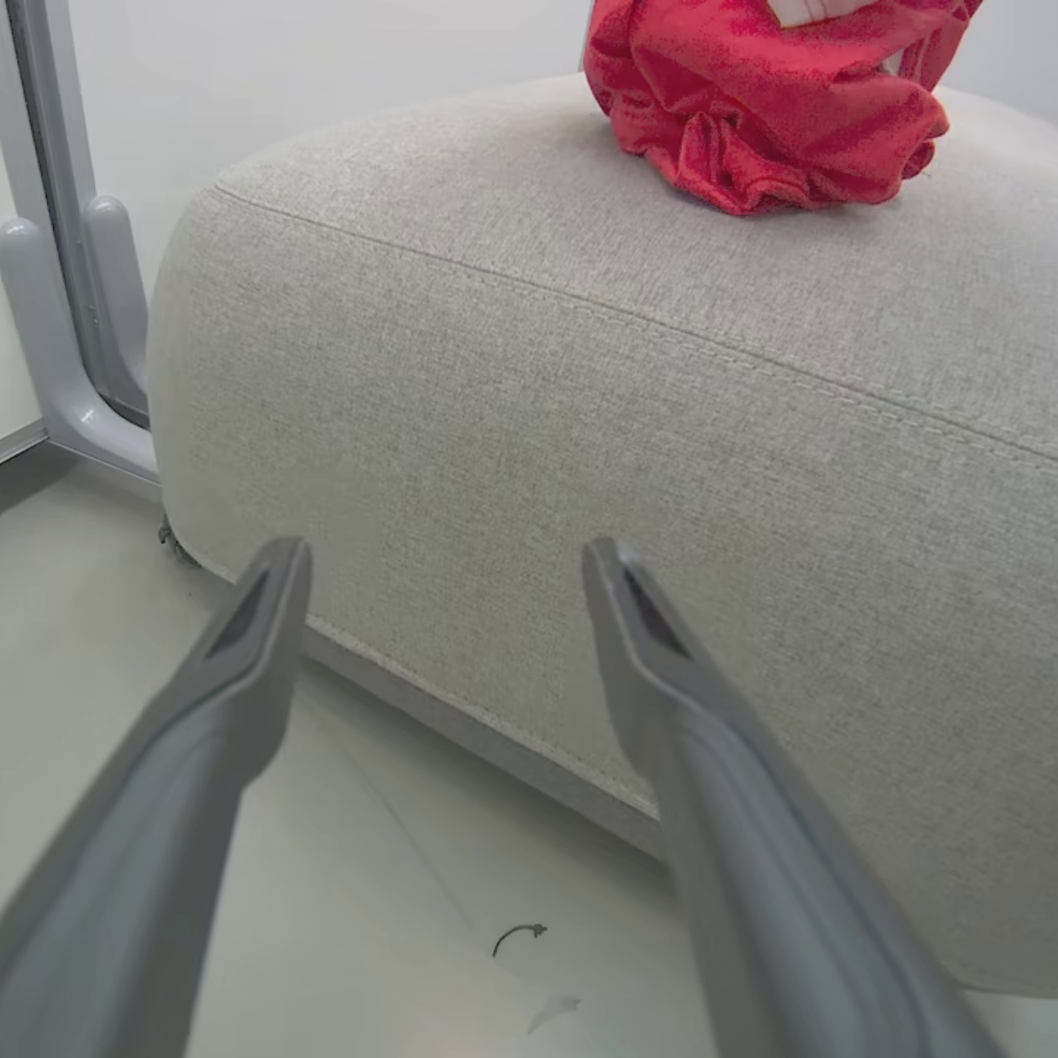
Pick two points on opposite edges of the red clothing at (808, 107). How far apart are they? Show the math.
True span ≈ 14.2 cm
Opposite edges: (601, 107), (941, 107)
Apparent span = 941 − 601 = 340 px
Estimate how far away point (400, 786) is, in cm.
46.6
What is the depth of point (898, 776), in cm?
25.9
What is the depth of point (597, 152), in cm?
33.6
